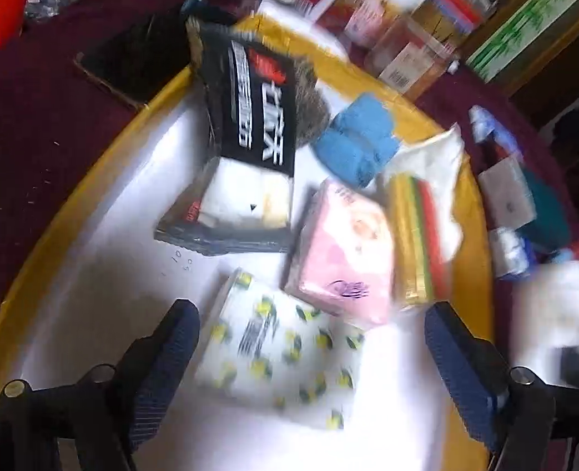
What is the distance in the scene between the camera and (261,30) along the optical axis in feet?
0.742

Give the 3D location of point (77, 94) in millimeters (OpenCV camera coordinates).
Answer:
(-130, -82, 165)

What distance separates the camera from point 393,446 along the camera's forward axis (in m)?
0.162

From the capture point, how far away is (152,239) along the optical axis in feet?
0.509

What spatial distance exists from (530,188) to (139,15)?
422mm

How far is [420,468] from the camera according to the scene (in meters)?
0.161

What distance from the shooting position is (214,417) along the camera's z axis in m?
0.133

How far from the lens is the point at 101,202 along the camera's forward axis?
138 mm

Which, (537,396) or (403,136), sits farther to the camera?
(403,136)

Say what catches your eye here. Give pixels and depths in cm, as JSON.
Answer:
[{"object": "pink tissue pack", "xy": [345, 251], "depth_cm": 17.7}, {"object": "lemon-print tissue pack", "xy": [281, 359], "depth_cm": 13.4}, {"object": "yellow-rimmed tray", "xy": [40, 251], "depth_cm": 9.3}]

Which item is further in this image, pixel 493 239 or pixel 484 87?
pixel 484 87

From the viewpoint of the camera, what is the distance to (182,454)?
0.118 metres

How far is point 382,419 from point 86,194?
0.183 metres

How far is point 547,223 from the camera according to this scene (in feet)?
1.000

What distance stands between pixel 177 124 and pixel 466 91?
528 mm

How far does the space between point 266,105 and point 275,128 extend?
12mm

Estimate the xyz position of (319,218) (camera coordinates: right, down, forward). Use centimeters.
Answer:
(1.6, -0.9, 18.0)

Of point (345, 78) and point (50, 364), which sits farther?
point (345, 78)
